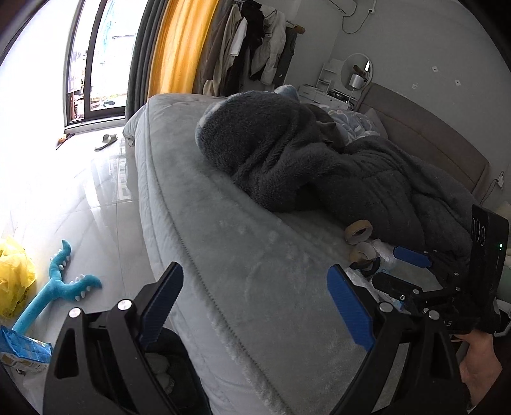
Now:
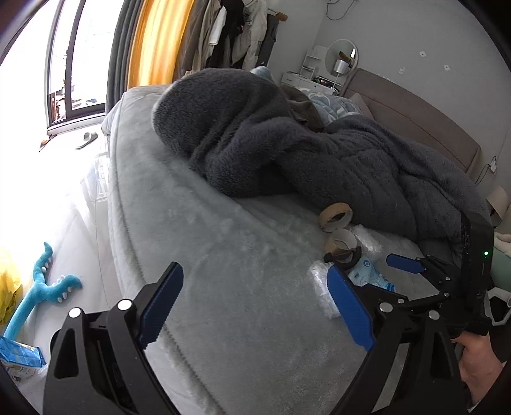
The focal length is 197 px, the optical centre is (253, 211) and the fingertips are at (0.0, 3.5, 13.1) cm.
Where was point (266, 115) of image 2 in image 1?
[304, 140]
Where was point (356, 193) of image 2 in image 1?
[375, 211]
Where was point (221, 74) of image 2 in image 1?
[265, 99]
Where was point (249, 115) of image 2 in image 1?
[291, 139]
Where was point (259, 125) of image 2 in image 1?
[302, 151]
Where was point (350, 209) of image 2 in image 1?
[371, 225]
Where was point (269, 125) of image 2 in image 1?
[310, 151]
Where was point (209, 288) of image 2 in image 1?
[264, 289]
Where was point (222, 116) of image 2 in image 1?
[268, 139]
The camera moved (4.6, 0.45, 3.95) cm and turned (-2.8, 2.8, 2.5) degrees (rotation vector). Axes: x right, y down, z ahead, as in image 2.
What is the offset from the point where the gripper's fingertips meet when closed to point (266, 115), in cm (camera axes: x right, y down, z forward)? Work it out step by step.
Same point in image 1: (304, 140)
Lens distortion: too large to triangulate
Depth ~ 26.9 cm
Right of the camera ~ 1.9 cm
Down from the camera ~ -14.4 cm
From the fingertips = (right, down, depth) - fingertips = (1.9, -14.4, 26.9) - (0.0, 3.5, 13.1) = (1.9, -17.9, 13.8) cm
Would closing now pinch that exact spot? no
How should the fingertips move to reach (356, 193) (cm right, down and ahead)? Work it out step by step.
Same point in image 1: (375, 211)
Lens distortion: too large to triangulate
Depth ~ 29.2 cm
Right of the camera ~ 16.8 cm
Down from the camera ~ -3.0 cm
From the fingertips = (right, down, depth) - fingertips = (16.8, -3.0, 29.2) - (0.0, 3.5, 13.1) = (16.8, -6.5, 16.1) cm
Would closing now pinch that exact spot? no
